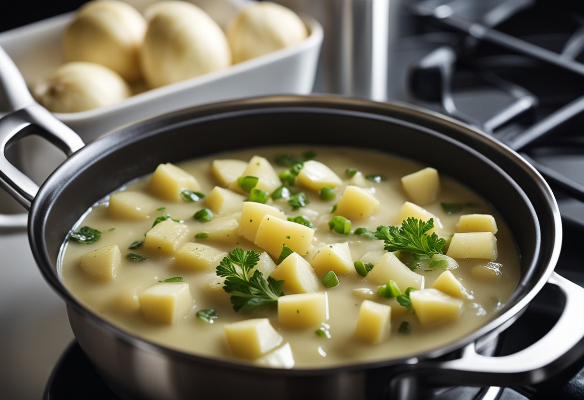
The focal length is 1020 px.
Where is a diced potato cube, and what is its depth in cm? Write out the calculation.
Position in the image: (251, 337)
Opposite edges: (225, 337), (281, 338)
Size in pixels = sqrt((281 - 225)^2 + (338 - 337)^2) = 56 px
Real size ≈ 2.6 cm
Distance from the camera = focal length * real size / size in pixels = 1020 * 2.6 / 56 = 47.4 cm
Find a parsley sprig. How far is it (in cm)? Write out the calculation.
Position in the image: (411, 238)
Opposite edges: (375, 232), (445, 243)
Size in pixels = sqrt((445 - 375)^2 + (243 - 232)^2) = 71 px
Real size ≈ 3.7 cm
Distance from the camera = focal length * real size / size in pixels = 1020 * 3.7 / 71 = 53.2 cm
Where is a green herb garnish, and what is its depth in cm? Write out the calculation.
Position in the image: (248, 281)
Opposite edges: (225, 256), (268, 303)
Size in pixels = sqrt((268 - 225)^2 + (303 - 256)^2) = 64 px
Real size ≈ 3.2 cm
Distance from the camera = focal length * real size / size in pixels = 1020 * 3.2 / 64 = 51.0 cm
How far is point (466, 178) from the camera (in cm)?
60.7
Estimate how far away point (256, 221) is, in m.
0.554
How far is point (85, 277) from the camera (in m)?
0.538
